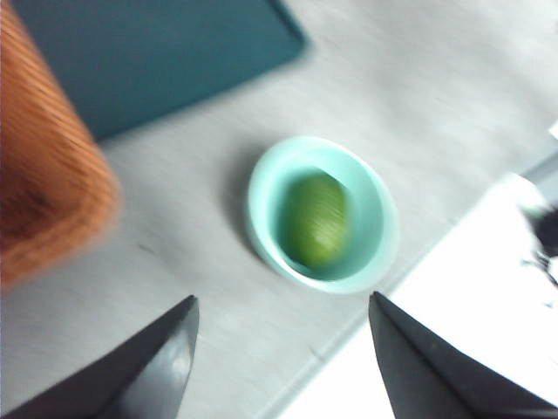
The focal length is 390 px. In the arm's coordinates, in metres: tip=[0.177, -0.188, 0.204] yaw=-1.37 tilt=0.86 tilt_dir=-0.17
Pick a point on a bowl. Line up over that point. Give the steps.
Bowl: at (368, 210)
Where the gripper would land: (184, 354)
Gap right in the picture ≈ 0.135 m
Gap up in the picture ≈ 0.115 m
Picture right, in the arm's axes = (cos(yaw), sin(yaw)) = (cos(-1.37), sin(-1.37)) = (0.199, -0.980)
Picture up, in the arm's axes = (-sin(yaw), cos(yaw)) = (0.980, 0.199)
Move = gap right * picture right + gap up * picture up = 0.135 * (0.199, -0.980) + 0.115 * (0.980, 0.199) = (0.140, -0.109) m
New position = tip + move = (0.177, -0.188) + (0.140, -0.109) = (0.317, -0.297) m
Length of the move = sqrt(0.140^2 + (-0.109)^2) = 0.177 m
Already lined up (within 0.02 m)? 0.177 >= 0.02, so no
